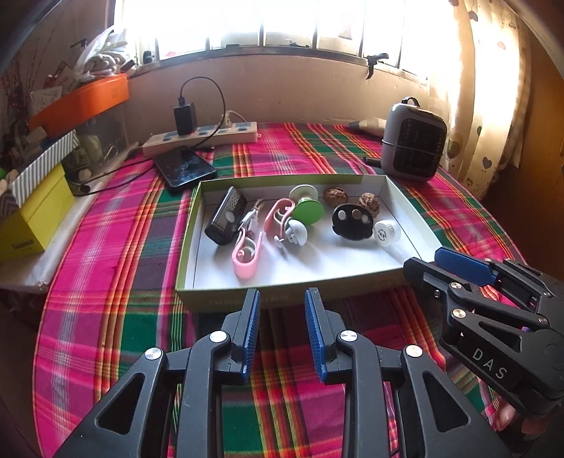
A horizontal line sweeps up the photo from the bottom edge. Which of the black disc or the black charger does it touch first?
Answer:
the black disc
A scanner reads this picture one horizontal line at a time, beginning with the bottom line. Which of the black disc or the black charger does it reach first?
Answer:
the black disc
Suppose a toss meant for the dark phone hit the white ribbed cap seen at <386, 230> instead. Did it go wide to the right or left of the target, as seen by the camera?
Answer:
right
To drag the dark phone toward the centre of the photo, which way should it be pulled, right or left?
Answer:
right
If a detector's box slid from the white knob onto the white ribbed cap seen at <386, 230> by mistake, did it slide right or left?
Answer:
right
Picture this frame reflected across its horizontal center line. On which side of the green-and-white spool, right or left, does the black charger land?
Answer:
left
